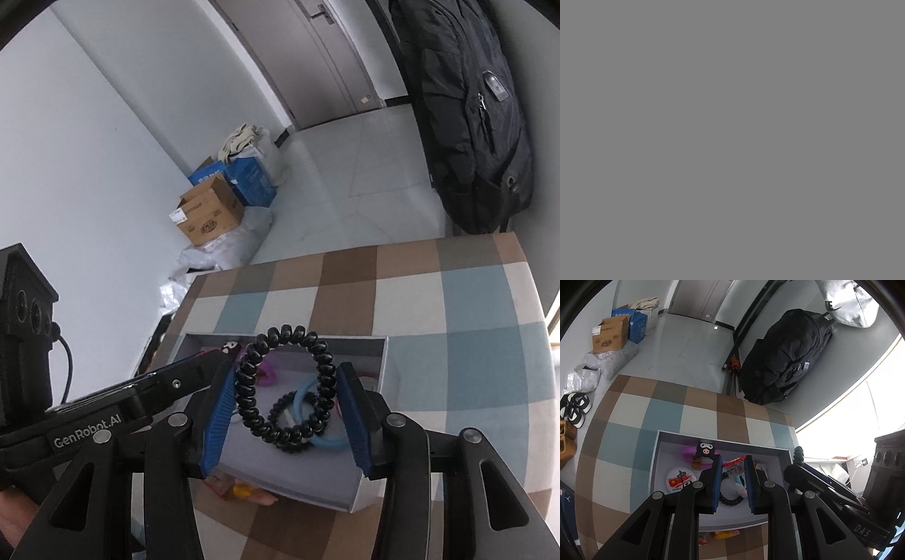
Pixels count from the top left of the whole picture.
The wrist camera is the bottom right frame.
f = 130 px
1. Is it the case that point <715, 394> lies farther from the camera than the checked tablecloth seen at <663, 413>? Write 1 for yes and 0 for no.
1
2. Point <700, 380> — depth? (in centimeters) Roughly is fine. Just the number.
90
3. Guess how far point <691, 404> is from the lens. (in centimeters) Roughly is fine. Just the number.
23
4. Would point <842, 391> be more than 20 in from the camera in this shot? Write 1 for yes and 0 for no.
0
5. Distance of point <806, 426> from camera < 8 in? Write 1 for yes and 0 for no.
0
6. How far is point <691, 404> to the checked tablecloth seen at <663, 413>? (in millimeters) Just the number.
57
